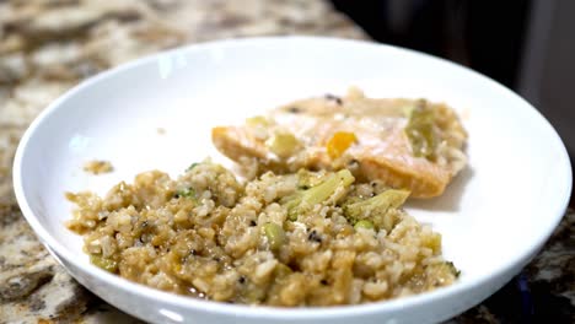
1. Which object is physically larger, the food on plate at x=262, y=236 or the salmon fillet at x=354, y=140?
the food on plate
2. Camera-to-green vegetable piece at x=318, y=193 range (metres)?
roughly 0.420 meters
3. Tell me how far into the scene the salmon fillet at x=354, y=140 sits, measured from the camera. Answer in metres.
roughly 0.458 meters
